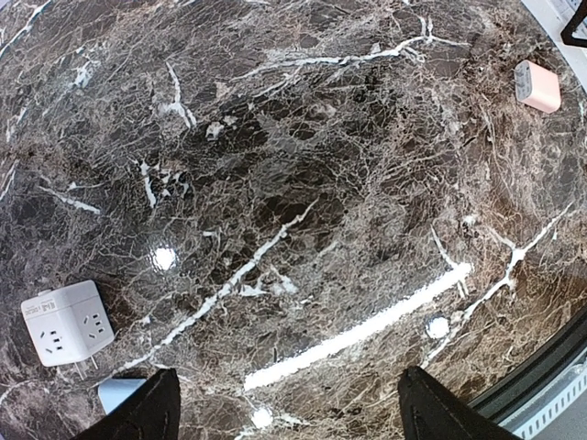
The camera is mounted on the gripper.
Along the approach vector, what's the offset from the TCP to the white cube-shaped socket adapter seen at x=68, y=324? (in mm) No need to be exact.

about 75 millimetres

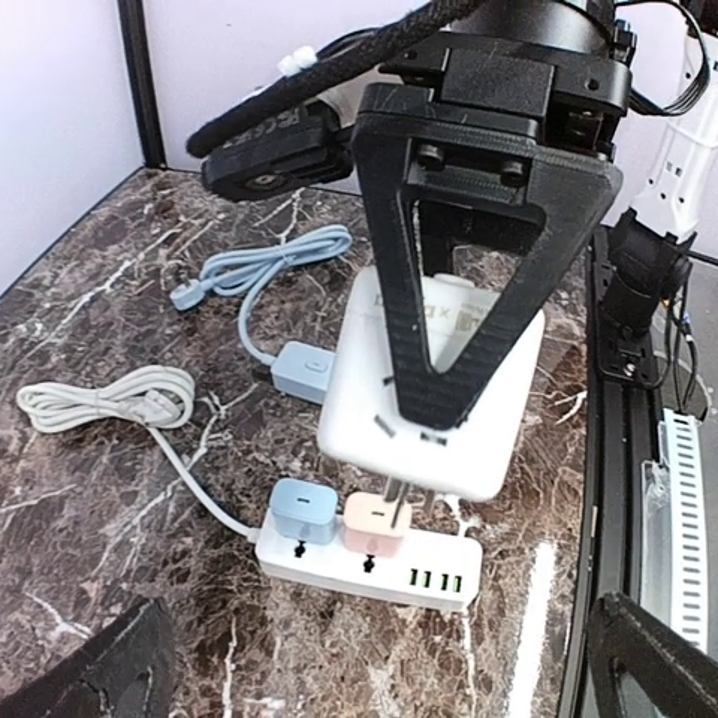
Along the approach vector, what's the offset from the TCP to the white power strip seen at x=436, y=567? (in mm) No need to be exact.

about 187 millimetres

